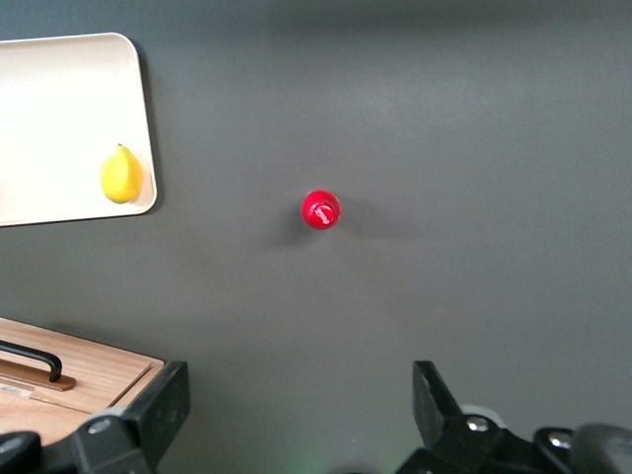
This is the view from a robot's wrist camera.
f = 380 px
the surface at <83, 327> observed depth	61.7 cm
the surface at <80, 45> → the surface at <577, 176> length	79.0 cm
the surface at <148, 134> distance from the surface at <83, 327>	33.1 cm
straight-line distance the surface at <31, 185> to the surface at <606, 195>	91.0 cm
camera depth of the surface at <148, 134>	57.8 cm
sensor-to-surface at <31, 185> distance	58.4 cm
